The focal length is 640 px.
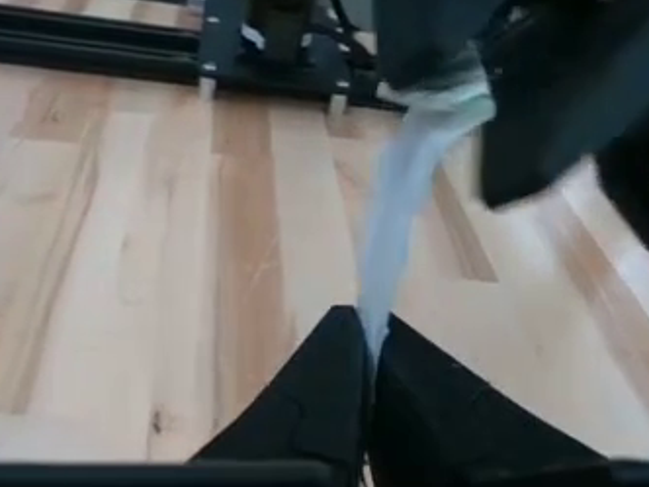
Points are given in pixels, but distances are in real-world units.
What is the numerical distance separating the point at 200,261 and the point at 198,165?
97 mm

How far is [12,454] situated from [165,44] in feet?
1.26

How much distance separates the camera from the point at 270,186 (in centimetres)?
41.2

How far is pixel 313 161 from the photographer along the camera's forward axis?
0.45 meters

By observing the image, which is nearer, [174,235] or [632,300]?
[174,235]

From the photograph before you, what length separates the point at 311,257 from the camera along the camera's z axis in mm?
364

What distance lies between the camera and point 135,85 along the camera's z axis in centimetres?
48.9

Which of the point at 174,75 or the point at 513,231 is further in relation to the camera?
the point at 174,75

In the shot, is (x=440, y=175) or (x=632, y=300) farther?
(x=440, y=175)

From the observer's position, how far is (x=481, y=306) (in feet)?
1.18

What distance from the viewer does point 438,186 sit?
454 millimetres

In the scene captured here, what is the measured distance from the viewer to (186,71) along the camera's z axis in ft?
1.63

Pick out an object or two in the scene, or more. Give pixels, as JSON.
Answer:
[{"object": "long pale-green wrapped strip", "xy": [401, 214]}]

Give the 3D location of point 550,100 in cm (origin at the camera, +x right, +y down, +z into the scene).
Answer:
(3.6, -2.3, 10.2)

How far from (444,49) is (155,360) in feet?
0.78

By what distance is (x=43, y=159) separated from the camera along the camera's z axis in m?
0.39

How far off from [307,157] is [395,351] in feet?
1.22

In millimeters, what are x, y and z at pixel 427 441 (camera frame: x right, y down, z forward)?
(11, 21, 68)
